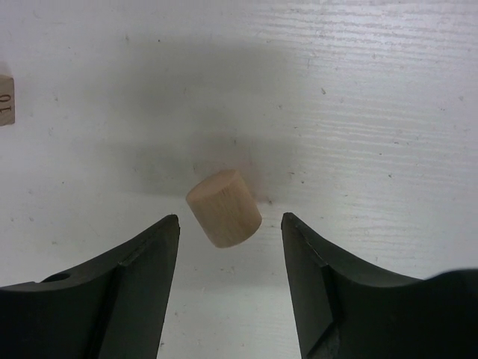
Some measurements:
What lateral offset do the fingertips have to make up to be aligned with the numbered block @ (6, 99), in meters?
left: 0.114 m
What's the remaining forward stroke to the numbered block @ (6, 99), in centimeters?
4.7 cm
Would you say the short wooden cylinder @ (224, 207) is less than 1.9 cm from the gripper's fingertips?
yep
